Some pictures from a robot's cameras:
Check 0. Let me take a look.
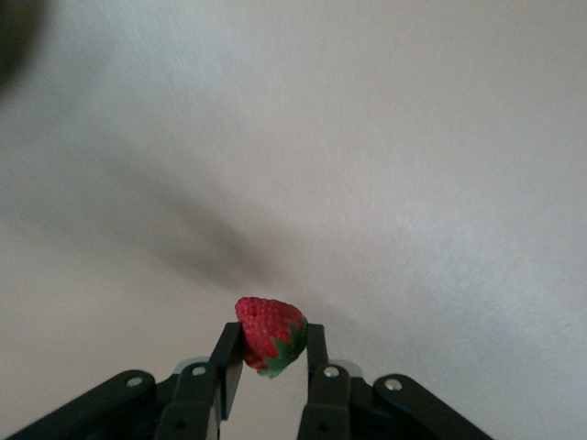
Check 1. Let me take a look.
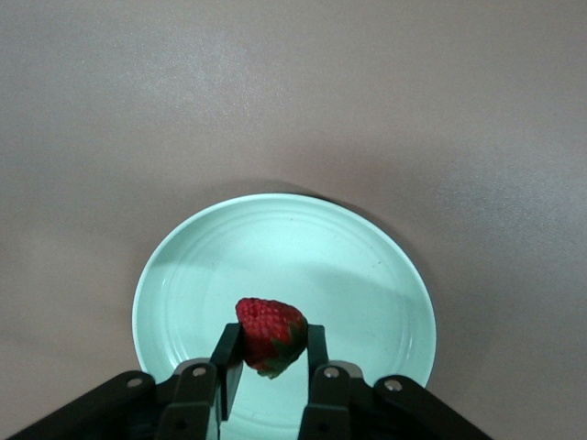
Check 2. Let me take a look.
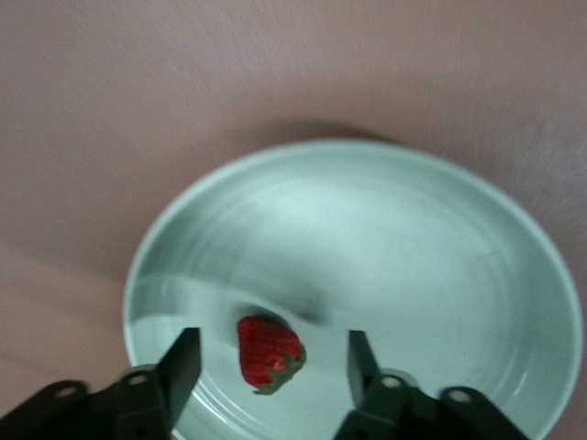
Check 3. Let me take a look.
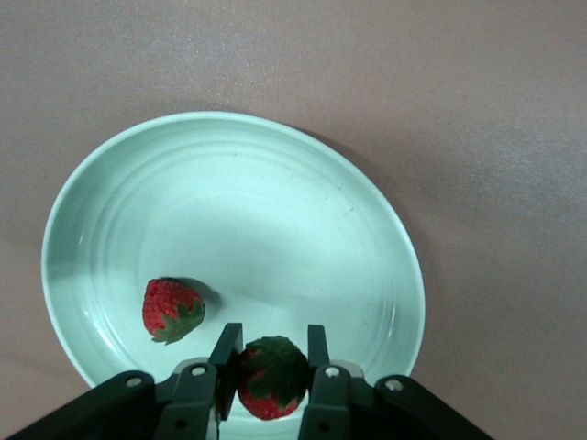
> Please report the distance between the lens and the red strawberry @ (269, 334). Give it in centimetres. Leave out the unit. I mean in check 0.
14.6
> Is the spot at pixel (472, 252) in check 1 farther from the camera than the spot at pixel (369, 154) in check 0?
Yes
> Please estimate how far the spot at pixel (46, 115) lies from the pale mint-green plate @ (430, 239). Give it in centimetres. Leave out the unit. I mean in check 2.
18.2
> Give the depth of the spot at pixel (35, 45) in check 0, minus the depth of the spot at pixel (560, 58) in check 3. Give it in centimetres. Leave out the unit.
3.7
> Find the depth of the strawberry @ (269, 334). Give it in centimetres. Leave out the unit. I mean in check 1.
14.6
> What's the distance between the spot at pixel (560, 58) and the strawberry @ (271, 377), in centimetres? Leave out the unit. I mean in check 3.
18.2
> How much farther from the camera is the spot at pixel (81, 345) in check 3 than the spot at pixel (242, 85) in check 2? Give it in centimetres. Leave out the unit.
5.8
